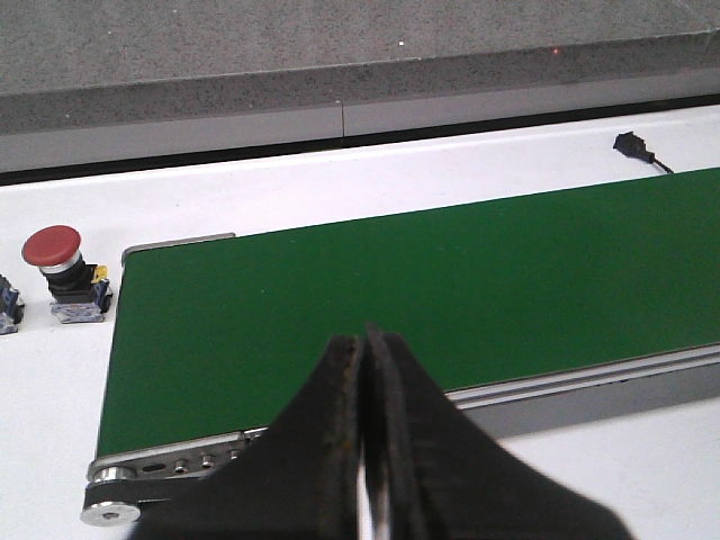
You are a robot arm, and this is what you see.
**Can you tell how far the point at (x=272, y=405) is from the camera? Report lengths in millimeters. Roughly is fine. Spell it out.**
three hundred seven millimetres

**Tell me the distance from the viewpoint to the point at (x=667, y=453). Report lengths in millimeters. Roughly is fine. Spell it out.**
three hundred forty-nine millimetres

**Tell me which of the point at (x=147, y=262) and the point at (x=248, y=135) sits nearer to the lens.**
the point at (x=147, y=262)

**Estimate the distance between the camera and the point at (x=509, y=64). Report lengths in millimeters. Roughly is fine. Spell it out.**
five hundred forty-five millimetres

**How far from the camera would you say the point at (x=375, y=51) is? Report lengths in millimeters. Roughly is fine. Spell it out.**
five hundred thirty-five millimetres

